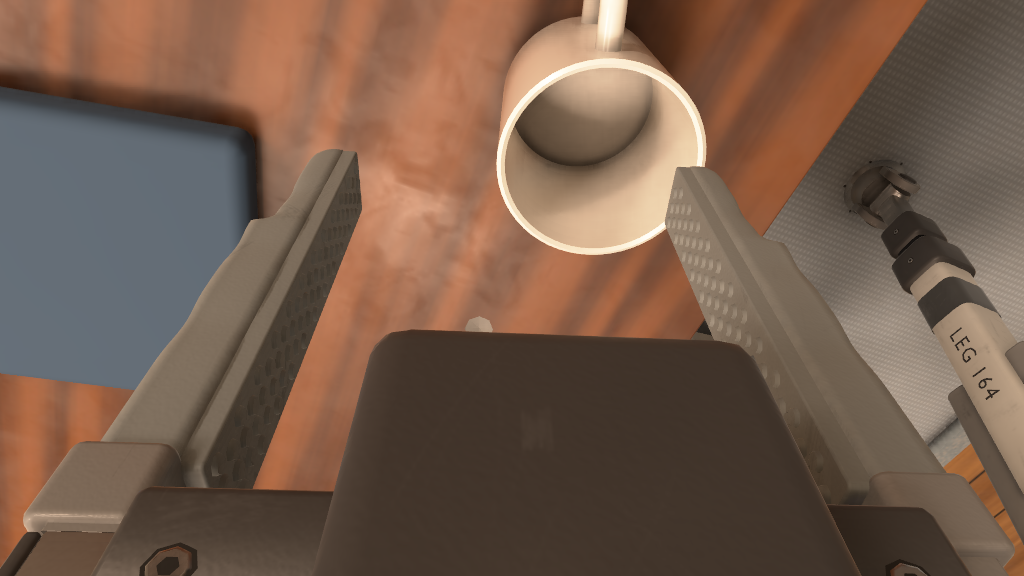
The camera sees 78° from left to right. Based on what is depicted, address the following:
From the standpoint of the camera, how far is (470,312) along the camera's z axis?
437mm

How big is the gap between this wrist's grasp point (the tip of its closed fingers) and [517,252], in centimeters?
24.4

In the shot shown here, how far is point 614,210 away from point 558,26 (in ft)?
0.31

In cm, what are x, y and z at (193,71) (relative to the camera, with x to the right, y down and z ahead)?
(-17.2, -11.7, 34.5)

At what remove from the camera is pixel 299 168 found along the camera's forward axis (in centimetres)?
37.7

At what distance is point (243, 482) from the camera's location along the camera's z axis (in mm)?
91

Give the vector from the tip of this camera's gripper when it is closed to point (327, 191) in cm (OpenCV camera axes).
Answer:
(-4.2, 0.5, -2.6)

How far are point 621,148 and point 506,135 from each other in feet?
0.39

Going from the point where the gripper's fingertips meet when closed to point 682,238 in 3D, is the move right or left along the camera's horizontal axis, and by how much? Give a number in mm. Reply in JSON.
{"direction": "right", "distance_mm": 40}

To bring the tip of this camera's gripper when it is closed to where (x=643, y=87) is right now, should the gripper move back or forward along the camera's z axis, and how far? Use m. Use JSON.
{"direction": "forward", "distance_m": 0.178}

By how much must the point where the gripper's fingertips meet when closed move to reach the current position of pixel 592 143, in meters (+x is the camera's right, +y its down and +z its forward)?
(0.045, -0.056, 0.196)

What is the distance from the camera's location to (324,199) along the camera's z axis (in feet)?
0.45

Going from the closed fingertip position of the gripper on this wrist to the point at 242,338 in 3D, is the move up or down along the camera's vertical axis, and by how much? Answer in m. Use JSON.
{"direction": "down", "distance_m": 0.034}

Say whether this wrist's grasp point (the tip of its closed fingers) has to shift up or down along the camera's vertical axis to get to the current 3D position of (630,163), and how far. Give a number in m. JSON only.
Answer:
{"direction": "up", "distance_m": 0.042}

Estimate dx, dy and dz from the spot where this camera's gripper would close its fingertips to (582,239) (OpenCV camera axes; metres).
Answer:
(0.033, 0.003, 0.138)

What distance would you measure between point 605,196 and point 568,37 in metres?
0.08

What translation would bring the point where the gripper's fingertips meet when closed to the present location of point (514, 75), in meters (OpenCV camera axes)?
(0.000, -0.076, 0.139)

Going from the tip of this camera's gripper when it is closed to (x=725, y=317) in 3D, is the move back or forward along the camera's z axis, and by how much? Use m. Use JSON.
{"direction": "back", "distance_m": 0.041}

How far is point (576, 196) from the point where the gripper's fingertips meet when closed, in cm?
17.8

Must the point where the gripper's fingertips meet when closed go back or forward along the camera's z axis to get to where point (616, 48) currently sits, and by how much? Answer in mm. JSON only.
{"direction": "forward", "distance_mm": 93}
